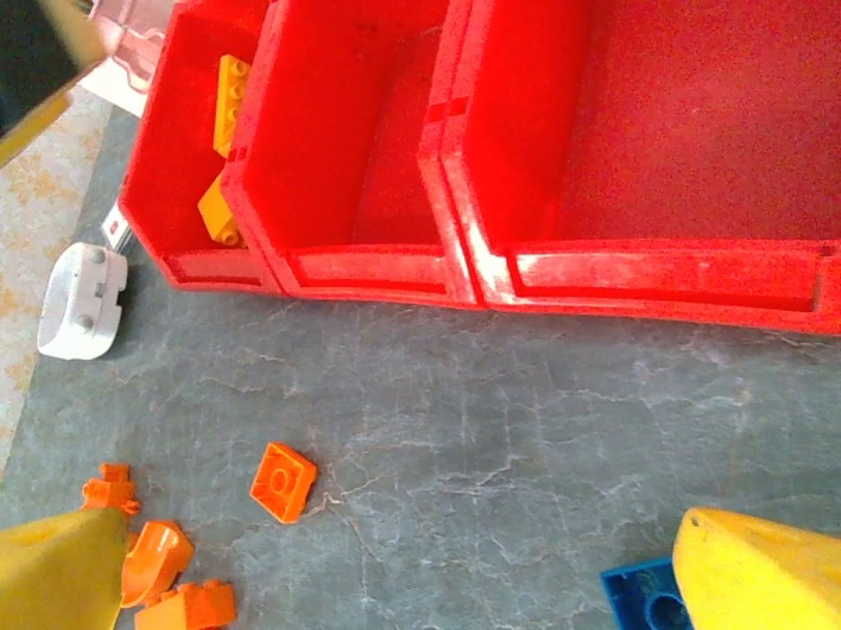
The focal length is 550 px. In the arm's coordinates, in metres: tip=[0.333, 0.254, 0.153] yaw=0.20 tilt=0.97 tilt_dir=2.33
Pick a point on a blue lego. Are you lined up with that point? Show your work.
Blue lego: pixel (645, 611)
Spot straight below the gripper: (633, 523)
Gap right in the image ≈ 0.005 m
Gap up in the image ≈ -0.026 m
Image right, in the arm's axes = (cos(yaw), sin(yaw)) = (cos(0.20), sin(0.20)) = (0.980, 0.199)
Image up, in the arm's axes = (-sin(yaw), cos(yaw)) = (-0.199, 0.980)
Move = gap right × image right + gap up × image up = 0.005 × (0.980, 0.199) + (-0.026) × (-0.199, 0.980) = (0.010, -0.024) m
New position = tip + move = (0.333, 0.254) + (0.010, -0.024) = (0.343, 0.230) m
Length of the move = √(0.010² + (-0.024)²) = 0.026 m
Lined up (within 0.02 m)? 0.026 ≥ 0.02, so no
